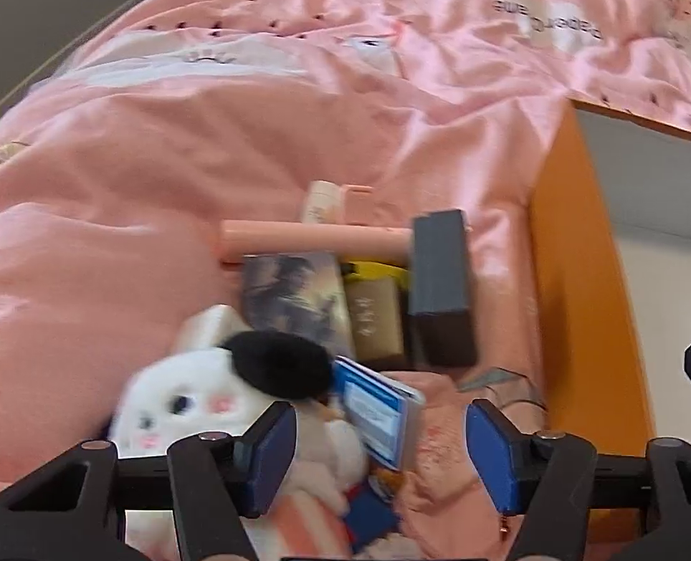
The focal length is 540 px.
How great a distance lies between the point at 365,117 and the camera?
0.474 m

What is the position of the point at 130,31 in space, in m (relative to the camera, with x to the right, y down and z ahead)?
(-0.248, -0.281, 0.528)

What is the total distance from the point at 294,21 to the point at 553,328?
1.607 ft

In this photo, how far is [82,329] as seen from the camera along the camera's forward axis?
0.222m

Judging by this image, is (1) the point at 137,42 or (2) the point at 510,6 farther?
(2) the point at 510,6

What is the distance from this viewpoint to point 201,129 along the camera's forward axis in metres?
0.367

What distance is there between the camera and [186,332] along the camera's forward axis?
0.261m

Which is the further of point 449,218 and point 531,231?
point 531,231

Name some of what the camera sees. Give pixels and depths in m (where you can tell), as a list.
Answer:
- pink duvet (94, 180): 0.293 m
- blue card (378, 410)
- black hat (283, 365)
- pink pouch (442, 453): 0.320 m
- picture card (295, 295): 0.324 m
- pink tube (310, 238): 0.355 m

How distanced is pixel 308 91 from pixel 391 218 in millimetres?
135

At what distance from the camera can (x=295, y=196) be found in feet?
1.349

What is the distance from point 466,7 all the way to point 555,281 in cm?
46.1

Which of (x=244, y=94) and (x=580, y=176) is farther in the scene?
(x=244, y=94)

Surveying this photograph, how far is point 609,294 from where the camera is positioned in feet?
0.900

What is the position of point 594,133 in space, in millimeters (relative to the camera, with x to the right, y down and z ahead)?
(200, -120, 389)

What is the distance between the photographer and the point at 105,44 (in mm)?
508

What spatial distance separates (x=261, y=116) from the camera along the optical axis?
400 mm

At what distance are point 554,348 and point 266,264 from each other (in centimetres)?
20.0
